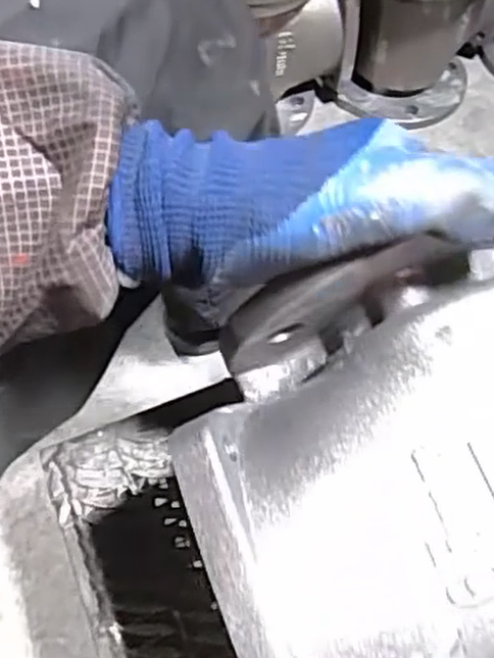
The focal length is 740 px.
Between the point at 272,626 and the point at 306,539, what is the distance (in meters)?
0.030

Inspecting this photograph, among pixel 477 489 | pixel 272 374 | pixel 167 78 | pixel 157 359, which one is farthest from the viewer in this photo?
pixel 157 359

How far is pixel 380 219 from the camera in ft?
0.788

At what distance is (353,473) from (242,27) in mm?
198

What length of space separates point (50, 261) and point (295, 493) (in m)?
0.122

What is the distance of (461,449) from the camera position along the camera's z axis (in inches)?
10.68

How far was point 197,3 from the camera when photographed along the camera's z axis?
0.304 m

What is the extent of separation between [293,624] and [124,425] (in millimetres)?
221

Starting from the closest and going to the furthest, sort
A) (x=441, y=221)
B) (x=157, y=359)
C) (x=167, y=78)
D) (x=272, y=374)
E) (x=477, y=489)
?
(x=441, y=221), (x=477, y=489), (x=167, y=78), (x=272, y=374), (x=157, y=359)

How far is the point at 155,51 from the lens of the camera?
0.298 metres

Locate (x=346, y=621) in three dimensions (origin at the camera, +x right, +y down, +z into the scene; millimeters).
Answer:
(35, 100, 264)

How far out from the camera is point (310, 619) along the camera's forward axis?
265 mm

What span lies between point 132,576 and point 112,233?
0.238 meters

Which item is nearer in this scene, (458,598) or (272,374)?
(458,598)

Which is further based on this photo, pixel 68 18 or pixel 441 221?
pixel 68 18

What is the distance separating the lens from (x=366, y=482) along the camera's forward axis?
0.903 ft

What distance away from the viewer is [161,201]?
0.247 m

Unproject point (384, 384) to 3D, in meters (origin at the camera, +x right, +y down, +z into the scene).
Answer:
(0.053, 0.021, 0.286)

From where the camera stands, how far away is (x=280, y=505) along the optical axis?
279mm

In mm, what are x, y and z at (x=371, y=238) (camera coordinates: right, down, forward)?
(42, -31, 245)

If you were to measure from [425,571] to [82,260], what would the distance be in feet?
0.517

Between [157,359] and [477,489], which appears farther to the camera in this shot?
[157,359]

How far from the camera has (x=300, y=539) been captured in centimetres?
27.3
